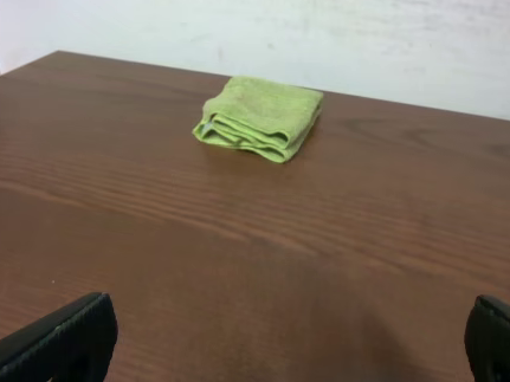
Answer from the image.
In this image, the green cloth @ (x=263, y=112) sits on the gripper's left.
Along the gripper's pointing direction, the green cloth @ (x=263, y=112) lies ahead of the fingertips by 38.6 cm.
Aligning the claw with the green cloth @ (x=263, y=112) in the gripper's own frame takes 3.1 cm to the left and 6.2 cm down.
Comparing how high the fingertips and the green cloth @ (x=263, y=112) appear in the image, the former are lower.
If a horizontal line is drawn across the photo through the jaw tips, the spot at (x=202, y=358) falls below it.
